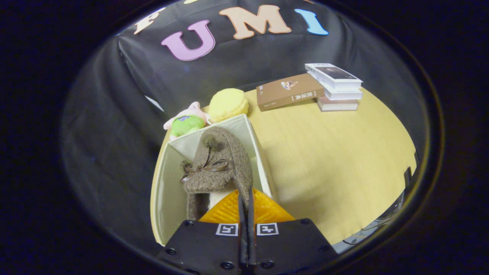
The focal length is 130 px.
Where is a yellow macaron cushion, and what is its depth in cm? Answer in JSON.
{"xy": [228, 105], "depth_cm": 41.2}
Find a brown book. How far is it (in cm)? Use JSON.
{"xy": [294, 89], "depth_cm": 41.3}
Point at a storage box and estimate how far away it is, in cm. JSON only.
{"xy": [169, 196], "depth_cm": 19.3}
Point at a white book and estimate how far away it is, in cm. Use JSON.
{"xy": [326, 73], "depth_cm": 36.5}
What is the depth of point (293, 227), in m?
0.06
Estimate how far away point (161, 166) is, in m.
0.21
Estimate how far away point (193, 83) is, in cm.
64.1
